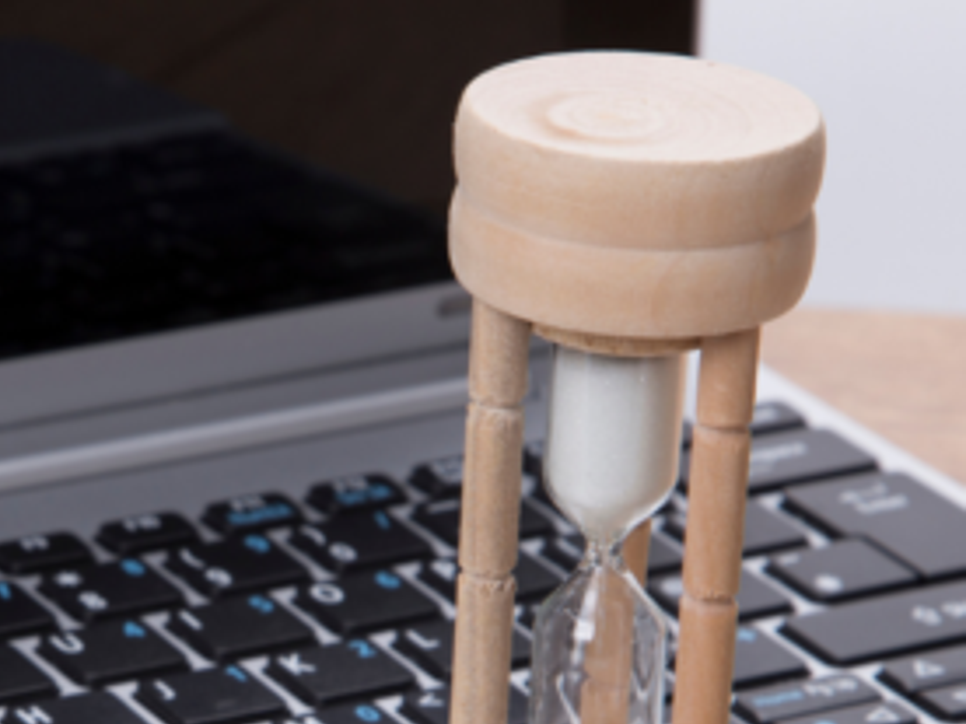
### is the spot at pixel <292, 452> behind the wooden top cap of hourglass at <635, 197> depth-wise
yes

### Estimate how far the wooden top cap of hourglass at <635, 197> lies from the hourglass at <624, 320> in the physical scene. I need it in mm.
~13 millimetres

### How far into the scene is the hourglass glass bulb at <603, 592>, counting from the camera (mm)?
About 479 millimetres.

